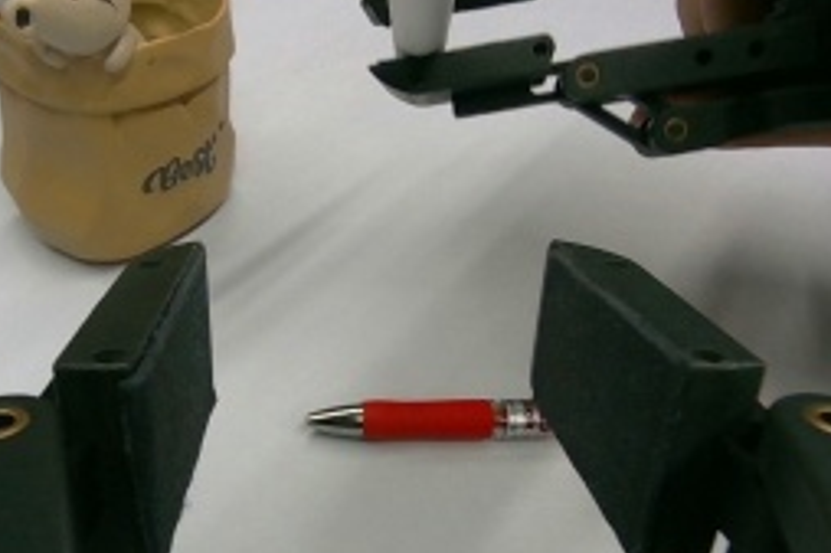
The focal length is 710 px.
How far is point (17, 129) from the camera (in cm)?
22.8
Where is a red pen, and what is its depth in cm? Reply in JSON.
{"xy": [459, 420], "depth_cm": 20.9}
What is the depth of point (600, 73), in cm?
15.3
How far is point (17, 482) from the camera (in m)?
0.063
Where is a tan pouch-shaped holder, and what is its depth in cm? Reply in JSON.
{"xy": [116, 142], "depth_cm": 22.1}
